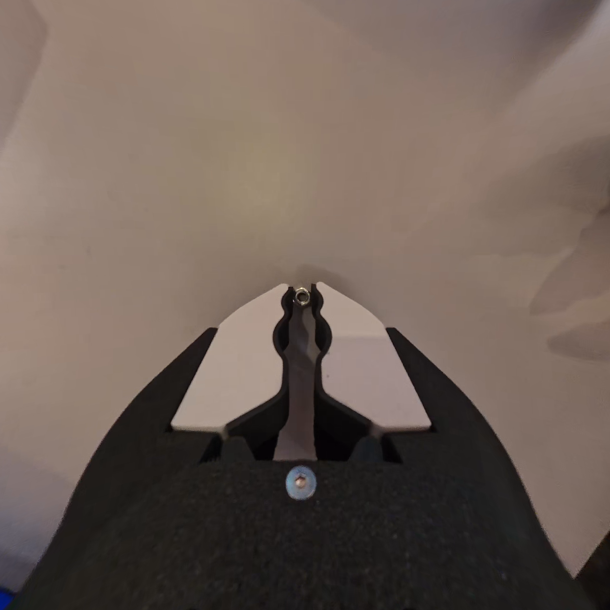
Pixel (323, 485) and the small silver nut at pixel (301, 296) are 10.6 centimetres apart.
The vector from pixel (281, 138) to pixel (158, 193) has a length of 7.5 centimetres.
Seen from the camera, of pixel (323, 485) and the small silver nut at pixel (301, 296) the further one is the small silver nut at pixel (301, 296).
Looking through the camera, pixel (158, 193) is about 14.3 centimetres away.
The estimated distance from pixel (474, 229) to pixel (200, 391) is 15.7 centimetres.
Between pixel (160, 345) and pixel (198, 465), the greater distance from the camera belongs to pixel (160, 345).
